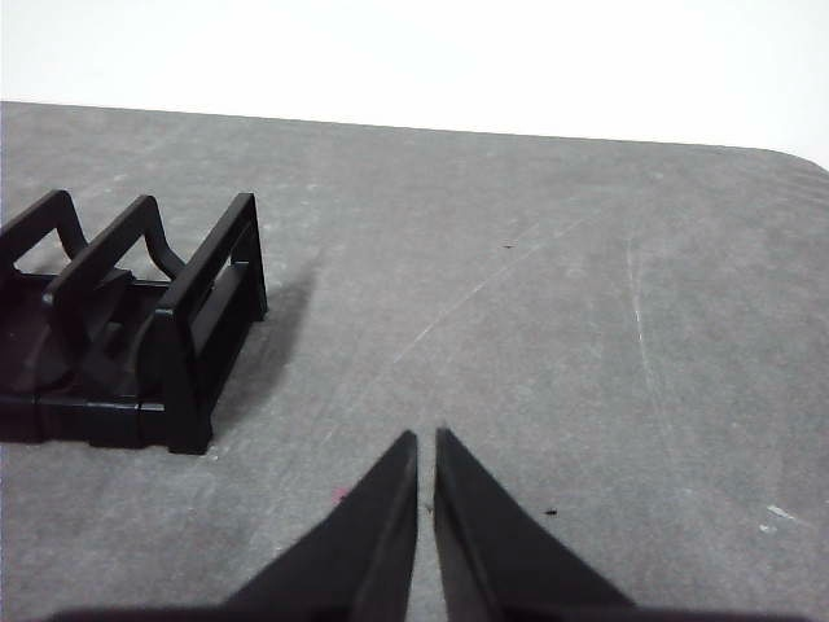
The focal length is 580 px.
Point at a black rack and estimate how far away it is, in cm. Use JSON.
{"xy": [82, 363], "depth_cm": 24.9}
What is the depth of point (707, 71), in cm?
66.2
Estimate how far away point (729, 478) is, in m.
0.275
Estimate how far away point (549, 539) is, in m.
0.079
